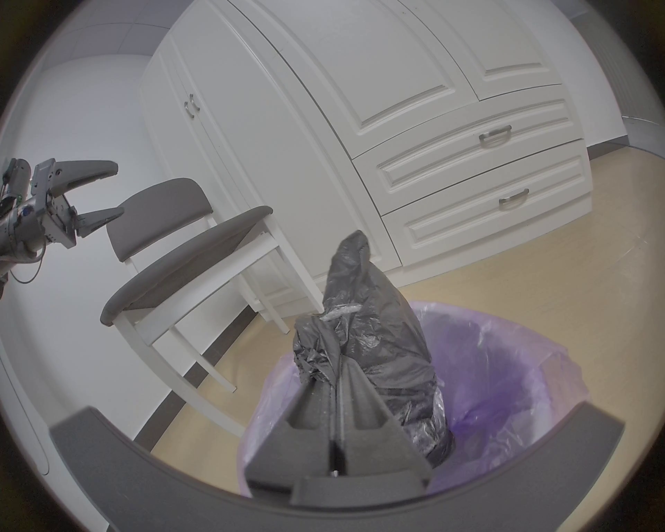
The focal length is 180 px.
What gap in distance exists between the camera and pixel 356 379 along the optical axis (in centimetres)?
6.8

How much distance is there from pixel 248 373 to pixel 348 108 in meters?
0.95

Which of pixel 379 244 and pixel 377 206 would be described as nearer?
pixel 377 206

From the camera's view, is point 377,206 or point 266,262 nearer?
point 377,206

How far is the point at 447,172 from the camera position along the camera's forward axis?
395mm

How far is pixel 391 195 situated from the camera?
473 mm

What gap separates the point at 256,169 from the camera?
1.779ft

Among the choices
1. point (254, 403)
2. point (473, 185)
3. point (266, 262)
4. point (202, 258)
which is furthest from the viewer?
point (266, 262)

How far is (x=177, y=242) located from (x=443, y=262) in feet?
3.83

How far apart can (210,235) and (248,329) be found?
0.91 m

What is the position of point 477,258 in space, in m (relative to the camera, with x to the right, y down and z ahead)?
(0.470, -0.024, 0.487)

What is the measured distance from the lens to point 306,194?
54.4cm

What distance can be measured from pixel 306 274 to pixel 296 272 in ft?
0.08

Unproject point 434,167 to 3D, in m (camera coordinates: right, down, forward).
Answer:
(0.270, -0.261, 0.402)

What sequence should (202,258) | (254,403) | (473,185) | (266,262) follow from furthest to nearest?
(266,262) → (254,403) → (473,185) → (202,258)

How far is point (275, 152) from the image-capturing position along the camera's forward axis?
49.7cm

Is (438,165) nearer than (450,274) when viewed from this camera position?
Yes

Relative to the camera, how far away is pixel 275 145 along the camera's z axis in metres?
0.49

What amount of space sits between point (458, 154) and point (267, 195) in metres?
0.59

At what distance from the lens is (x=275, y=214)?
0.61 meters

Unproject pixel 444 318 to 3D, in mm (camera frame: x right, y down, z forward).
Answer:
(106, 48, 149)

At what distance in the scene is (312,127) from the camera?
43.6 centimetres

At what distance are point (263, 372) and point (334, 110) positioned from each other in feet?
2.88
